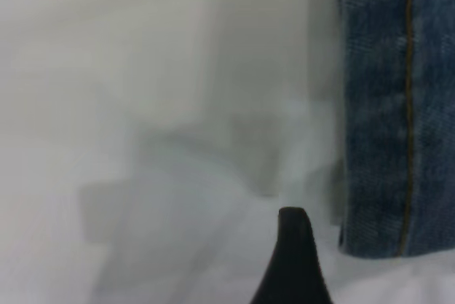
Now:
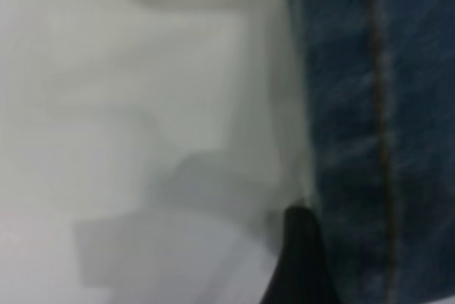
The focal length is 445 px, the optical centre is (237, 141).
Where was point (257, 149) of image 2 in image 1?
[292, 107]
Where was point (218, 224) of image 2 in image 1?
[252, 176]
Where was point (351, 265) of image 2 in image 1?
[374, 211]
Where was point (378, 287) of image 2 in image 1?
[398, 231]
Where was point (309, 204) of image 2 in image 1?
[335, 160]
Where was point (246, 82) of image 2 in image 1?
[286, 45]
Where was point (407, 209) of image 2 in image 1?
[427, 161]
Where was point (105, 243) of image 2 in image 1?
[149, 188]
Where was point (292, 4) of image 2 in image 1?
out of view
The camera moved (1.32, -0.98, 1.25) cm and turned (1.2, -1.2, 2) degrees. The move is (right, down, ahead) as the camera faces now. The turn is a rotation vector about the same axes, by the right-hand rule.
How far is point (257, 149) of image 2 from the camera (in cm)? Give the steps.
Match in image 1: (292, 107)
Lens distortion: small
Corrected for the turn = (292, 107) rotated by (-1.2, 1.2, -2) degrees = (300, 114)
Parallax in x = 300 - 257 = 43 px
Pixels from centre = 300 - 237 = 63 px
Depth = (focal length * move right - pixels from centre * move ahead) / parallax = (445 * 1.32 - 63 * 1.25) / 43 = (587.4 - 78.75) / 43 = 508.65 / 43 = 11.8 cm
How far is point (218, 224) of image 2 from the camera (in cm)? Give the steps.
Match in image 1: (252, 176)
Lens distortion: small
Corrected for the turn = (252, 176) rotated by (-1.2, 1.2, -2) degrees = (263, 185)
Parallax in x = 263 - 218 = 45 px
Pixels from centre = 263 - 237 = 26 px
Depth = (focal length * move right - pixels from centre * move ahead) / parallax = (445 * 1.32 - 26 * 1.25) / 45 = (587.4 - 32.5) / 45 = 554.9 / 45 = 12.3 cm
